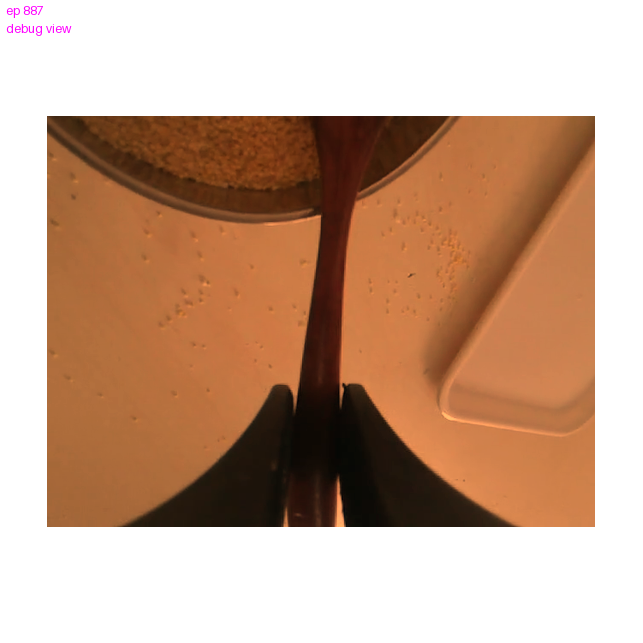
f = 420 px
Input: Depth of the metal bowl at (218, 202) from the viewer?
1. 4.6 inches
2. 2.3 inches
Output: 1
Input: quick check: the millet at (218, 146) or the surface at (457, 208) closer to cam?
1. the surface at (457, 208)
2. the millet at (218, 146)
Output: 2
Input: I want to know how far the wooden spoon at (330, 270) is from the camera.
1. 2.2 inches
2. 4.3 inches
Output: 2
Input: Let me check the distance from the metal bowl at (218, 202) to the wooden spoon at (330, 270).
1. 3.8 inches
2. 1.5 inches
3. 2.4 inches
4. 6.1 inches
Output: 2
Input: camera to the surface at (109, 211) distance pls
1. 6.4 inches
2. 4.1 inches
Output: 1
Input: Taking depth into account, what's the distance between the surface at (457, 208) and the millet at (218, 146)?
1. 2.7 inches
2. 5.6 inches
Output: 2
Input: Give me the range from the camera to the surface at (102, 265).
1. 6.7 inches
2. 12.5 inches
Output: 1
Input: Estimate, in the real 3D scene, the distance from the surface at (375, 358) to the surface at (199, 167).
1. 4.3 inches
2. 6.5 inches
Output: 2
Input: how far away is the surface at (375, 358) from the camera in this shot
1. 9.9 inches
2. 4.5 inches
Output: 1
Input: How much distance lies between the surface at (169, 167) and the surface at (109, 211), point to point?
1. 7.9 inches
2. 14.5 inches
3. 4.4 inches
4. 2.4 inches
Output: 4
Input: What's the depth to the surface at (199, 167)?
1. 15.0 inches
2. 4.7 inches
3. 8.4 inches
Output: 2
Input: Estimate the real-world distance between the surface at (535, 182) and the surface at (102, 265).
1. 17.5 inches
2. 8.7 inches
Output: 2
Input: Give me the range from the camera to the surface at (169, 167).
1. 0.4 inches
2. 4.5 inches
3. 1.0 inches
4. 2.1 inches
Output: 2
